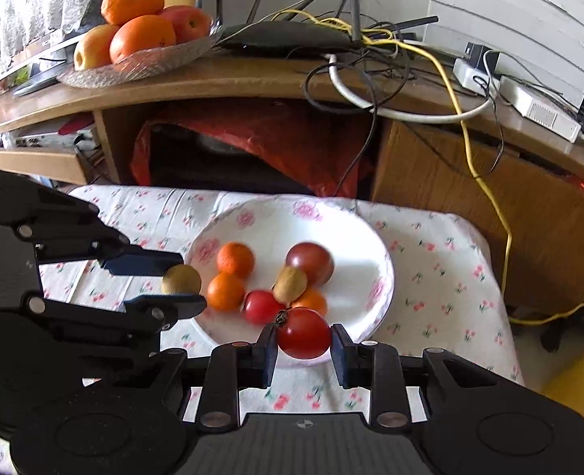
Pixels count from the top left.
**Point (98, 313) is less than 20 centimeters from camera, true?**
yes

**Point (128, 146) is less than 20 centimeters from camera, true?**
no

**Point (391, 181) is less than 20 centimeters from camera, true?**
no

